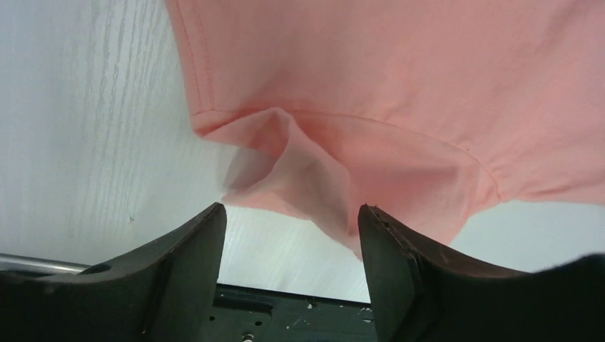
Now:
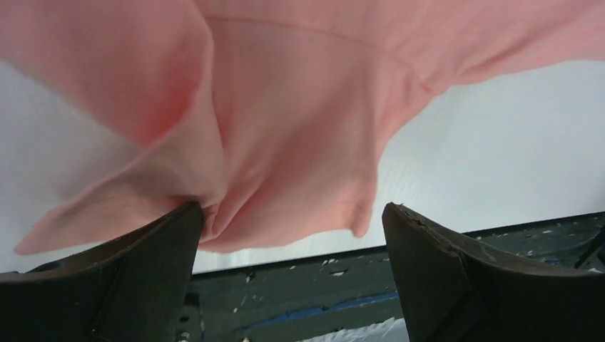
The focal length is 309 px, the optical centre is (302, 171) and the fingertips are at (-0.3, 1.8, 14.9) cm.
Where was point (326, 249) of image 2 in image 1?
[369, 296]
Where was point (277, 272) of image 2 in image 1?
[329, 307]
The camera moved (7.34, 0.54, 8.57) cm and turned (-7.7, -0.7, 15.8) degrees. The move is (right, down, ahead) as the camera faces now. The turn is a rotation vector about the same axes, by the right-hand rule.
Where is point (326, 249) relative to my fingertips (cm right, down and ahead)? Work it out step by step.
Match in image 1: (369, 296)
Lens distortion: small
Without the rotation = (369, 296) rotated by (7.7, 0.7, -15.8) degrees = (395, 228)
Parallax in x = 395 − 326 = 69 px
Pixels from centre = 395 − 302 = 93 px
Depth = (focal length × move right − pixels from centre × move ahead) ÷ parallax = (309 × 7.34 − 93 × 8.57) ÷ 69 = (2268.06 − 797.01) ÷ 69 = 1471.05 ÷ 69 = 21.3 cm
Right of the camera = (x − centre x) × depth ÷ focal length = (326 − 302) × 21.3 ÷ 309 = 1.7 cm
Down from the camera = (y − centre y) × depth ÷ focal length = (249 − 171) × 21.3 ÷ 309 = 5.4 cm
Offset = (right, down, depth) − fingertips = (1.7, 5.4, 21.3) − (-0.3, 1.8, 14.9) = (2.0, 3.6, 6.4) cm
If I closed now, would that point be between the fingertips? no
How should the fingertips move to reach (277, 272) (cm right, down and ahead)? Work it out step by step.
Match in image 1: (329, 307)
Lens distortion: small
Without the rotation = (329, 307) rotated by (7.7, 0.7, -15.8) degrees = (360, 248)
Parallax in x = 360 − 277 = 83 px
Pixels from centre = 360 − 302 = 58 px
Depth = (focal length × move right − pixels from centre × move ahead) ÷ parallax = (309 × 7.34 − 58 × 8.57) ÷ 83 = (2268.06 − 497.06) ÷ 83 = 1771 ÷ 83 = 21.3 cm
Right of the camera = (x − centre x) × depth ÷ focal length = (277 − 302) × 21.3 ÷ 309 = -1.7 cm
Down from the camera = (y − centre y) × depth ÷ focal length = (272 − 171) × 21.3 ÷ 309 = 7.0 cm
Offset = (right, down, depth) − fingertips = (-1.7, 7.0, 21.3) − (-0.3, 1.8, 14.9) = (-1.4, 5.2, 6.4) cm
If I closed now, would that point be between the fingertips? no
